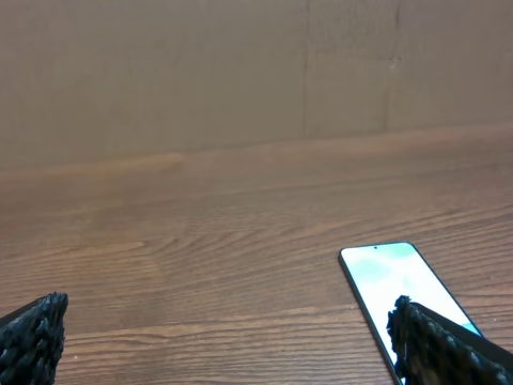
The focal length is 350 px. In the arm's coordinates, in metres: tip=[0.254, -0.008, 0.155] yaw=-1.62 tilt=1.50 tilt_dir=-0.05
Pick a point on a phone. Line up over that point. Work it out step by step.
Phone: at (388, 272)
Going straight down, the gripper lands: below the picture
Offset right in the picture: about 0.137 m
Offset up in the picture: about 0.179 m
Picture right, in the arm's axes = (cos(yaw), sin(yaw)) = (cos(-1.62), sin(-1.62)) = (-0.049, -0.999)
Picture up, in the arm's axes = (-sin(yaw), cos(yaw)) = (0.999, -0.049)
Move = offset right * picture right + offset up * picture up = 0.137 * (-0.049, -0.999) + 0.179 * (0.999, -0.049) = (0.172, -0.146) m
Target = tip + move = (0.254, -0.008) + (0.172, -0.146) = (0.426, -0.154) m
Length of the move = sqrt(0.172^2 + (-0.146)^2) = 0.226 m
Already lined up (within 0.02 m)? 0.226 >= 0.02, so no
